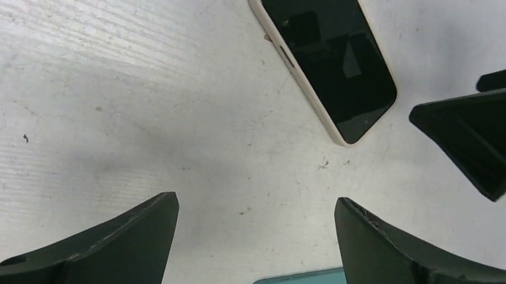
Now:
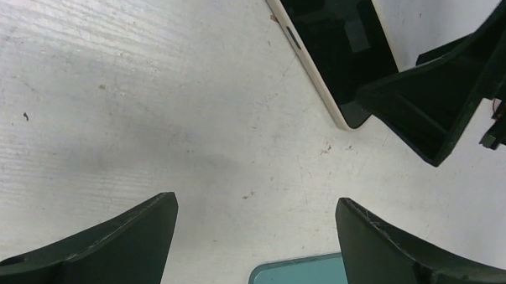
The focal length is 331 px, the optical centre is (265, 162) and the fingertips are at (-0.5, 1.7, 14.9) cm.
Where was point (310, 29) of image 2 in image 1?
[309, 58]
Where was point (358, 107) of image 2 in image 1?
[355, 123]
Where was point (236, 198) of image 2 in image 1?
[232, 214]
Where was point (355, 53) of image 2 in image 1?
[348, 78]
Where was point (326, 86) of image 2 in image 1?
[322, 105]
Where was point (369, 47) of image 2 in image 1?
[360, 73]
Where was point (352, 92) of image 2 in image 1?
[350, 112]
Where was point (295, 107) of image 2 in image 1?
[291, 124]
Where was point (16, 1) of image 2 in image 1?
[17, 30]
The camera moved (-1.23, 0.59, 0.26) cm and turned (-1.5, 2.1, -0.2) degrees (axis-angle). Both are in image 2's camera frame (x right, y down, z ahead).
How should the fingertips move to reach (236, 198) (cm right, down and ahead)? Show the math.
In image 1: (232, 214)
Lens distortion: small
With the camera's turn undone = (232, 214) rotated by (1.5, -2.1, 0.2) degrees = (220, 205)
Parallax in x = 220 − 236 = -16 px
Pixels from centre = 220 − 265 = -45 px
Depth = (focal length × move right − pixels from centre × move ahead) ÷ parallax = (331 × (-1.23) − (-45) × 0.26) ÷ (-16) = (-407.13 − (-11.7)) ÷ (-16) = -395.43 ÷ (-16) = 24.7 cm
Right of the camera = (x − centre x) × depth ÷ focal length = (236 − 265) × 24.7 ÷ 331 = -2.2 cm
Down from the camera = (y − centre y) × depth ÷ focal length = (198 − 162) × 24.7 ÷ 331 = 2.7 cm
From the fingertips = (right, down, depth) − fingertips = (-2.2, 2.7, 24.7) − (-0.5, 1.7, 14.9) = (-1.7, 1.0, 9.8) cm
Would the fingertips close on that exact spot? no
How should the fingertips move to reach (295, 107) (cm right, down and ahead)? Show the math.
In image 1: (291, 124)
Lens distortion: small
With the camera's turn undone = (291, 124) rotated by (1.5, -2.1, 0.2) degrees = (279, 115)
Parallax in x = 279 − 295 = -16 px
Pixels from centre = 279 − 265 = 14 px
Depth = (focal length × move right − pixels from centre × move ahead) ÷ parallax = (331 × (-1.23) − 14 × 0.26) ÷ (-16) = (-407.13 − 3.64) ÷ (-16) = -410.77 ÷ (-16) = 25.7 cm
Right of the camera = (x − centre x) × depth ÷ focal length = (295 − 265) × 25.7 ÷ 331 = 2.3 cm
Down from the camera = (y − centre y) × depth ÷ focal length = (107 − 162) × 25.7 ÷ 331 = -4.3 cm
From the fingertips = (right, down, depth) − fingertips = (2.3, -4.3, 25.7) − (-0.5, 1.7, 14.9) = (2.8, -6.0, 10.8) cm
Would the fingertips close on that exact spot? no
